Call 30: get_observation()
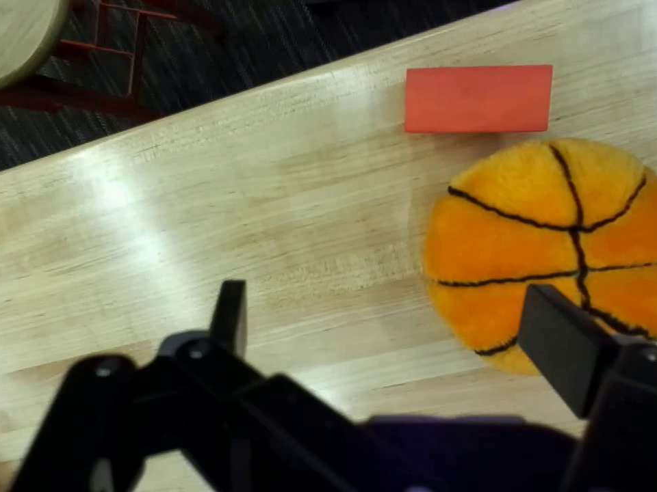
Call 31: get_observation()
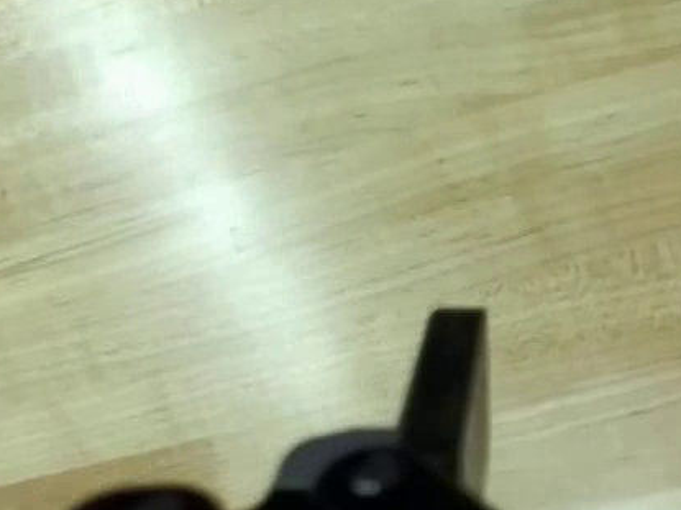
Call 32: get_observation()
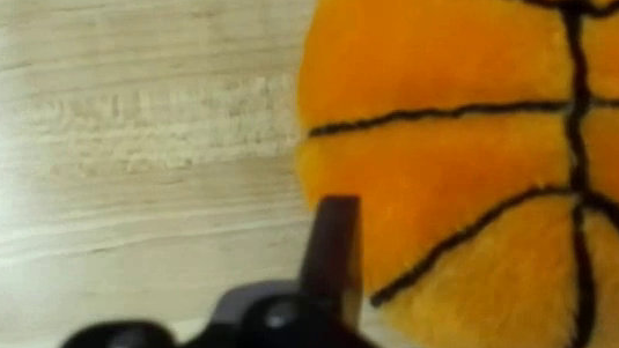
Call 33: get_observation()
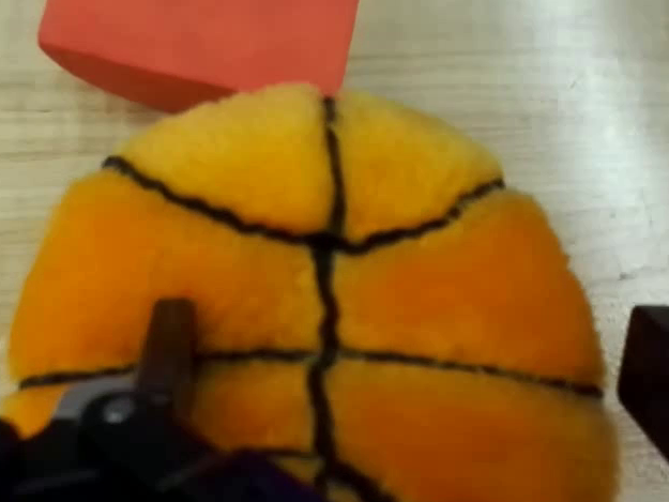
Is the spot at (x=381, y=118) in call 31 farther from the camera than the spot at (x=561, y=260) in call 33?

yes

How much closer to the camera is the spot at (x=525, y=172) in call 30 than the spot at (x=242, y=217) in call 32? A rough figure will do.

0.04 metres

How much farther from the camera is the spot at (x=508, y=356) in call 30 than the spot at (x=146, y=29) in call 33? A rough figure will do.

0.07 metres

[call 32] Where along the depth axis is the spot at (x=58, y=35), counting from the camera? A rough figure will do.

0.30 metres

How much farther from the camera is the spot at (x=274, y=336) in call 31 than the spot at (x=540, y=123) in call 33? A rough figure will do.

0.15 metres

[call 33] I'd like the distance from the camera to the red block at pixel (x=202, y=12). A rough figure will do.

0.20 metres

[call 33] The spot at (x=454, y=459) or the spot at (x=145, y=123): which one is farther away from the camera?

the spot at (x=145, y=123)

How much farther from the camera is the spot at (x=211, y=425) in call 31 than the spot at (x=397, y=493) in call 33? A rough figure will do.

0.28 metres

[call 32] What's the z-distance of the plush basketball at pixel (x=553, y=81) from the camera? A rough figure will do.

0.17 metres

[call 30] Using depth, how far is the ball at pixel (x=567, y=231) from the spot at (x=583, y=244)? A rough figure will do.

0.01 metres

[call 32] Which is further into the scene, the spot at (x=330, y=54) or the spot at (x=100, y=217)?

the spot at (x=100, y=217)

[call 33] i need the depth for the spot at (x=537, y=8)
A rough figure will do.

0.26 metres

